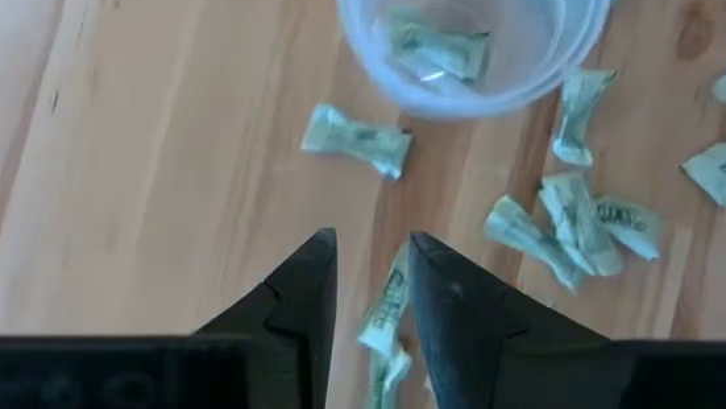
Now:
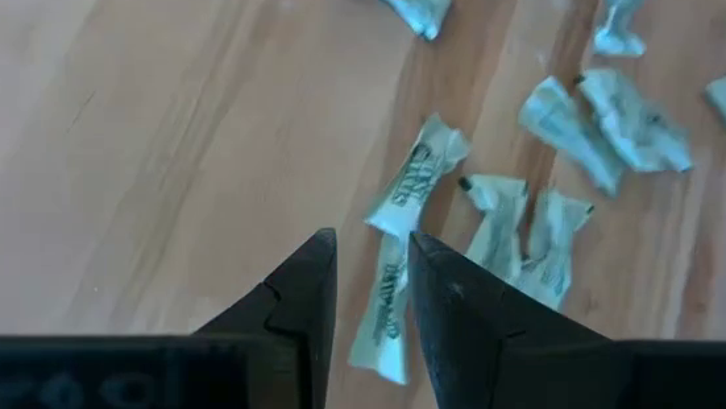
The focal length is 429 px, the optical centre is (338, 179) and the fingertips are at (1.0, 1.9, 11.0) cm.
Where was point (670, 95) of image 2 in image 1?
[640, 181]
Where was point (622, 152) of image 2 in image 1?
[575, 260]
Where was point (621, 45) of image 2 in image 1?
[576, 153]
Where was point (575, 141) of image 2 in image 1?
[534, 249]
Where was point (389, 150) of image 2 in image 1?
[370, 278]
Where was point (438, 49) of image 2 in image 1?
[403, 186]
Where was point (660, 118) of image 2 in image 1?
[624, 212]
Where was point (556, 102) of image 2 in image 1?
[516, 214]
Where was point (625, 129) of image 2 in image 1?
[576, 239]
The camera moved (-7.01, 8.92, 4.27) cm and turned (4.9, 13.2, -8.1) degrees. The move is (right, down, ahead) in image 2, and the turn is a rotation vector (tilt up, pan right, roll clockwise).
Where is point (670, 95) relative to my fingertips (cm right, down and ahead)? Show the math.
In image 1: (640, 181)
Lens distortion: small
Corrected for the turn = (640, 181) rotated by (-4.9, -13.2, 8.1) degrees = (507, 247)
Disparity in x = 507 - 670 = -163 px
Pixels from centre = 507 - 338 = 169 px
Depth = (focal length * move right - pixels from centre * move ahead) / disparity = (429 * (-7.01) - 169 * 4.27) / (-163) = (-3007.29 - 721.63) / (-163) = -3728.92 / (-163) = 22.9 cm
Right of the camera ~ 18.0 cm
Down from the camera ~ -4.6 cm
Offset = (right, down, depth) - fingertips = (18.0, -4.6, 22.9) - (1.0, 1.9, 11.0) = (17.0, -6.5, 11.9) cm
Is that point where the fingertips would close? no
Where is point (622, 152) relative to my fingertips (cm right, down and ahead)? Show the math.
In image 1: (575, 260)
Lens distortion: small
Corrected for the turn = (575, 260) rotated by (-4.9, -13.2, 8.1) degrees = (448, 314)
Disparity in x = 448 - 622 = -174 px
Pixels from centre = 448 - 338 = 110 px
Depth = (focal length * move right - pixels from centre * move ahead) / disparity = (429 * (-7.01) - 110 * 4.27) / (-174) = (-3007.29 - 469.7) / (-174) = -3476.99 / (-174) = 20.0 cm
Right of the camera ~ 13.4 cm
Down from the camera ~ -1.3 cm
Offset = (right, down, depth) - fingertips = (13.4, -1.3, 20.0) - (1.0, 1.9, 11.0) = (12.4, -3.2, 9.0) cm
Is that point where the fingertips would close? no
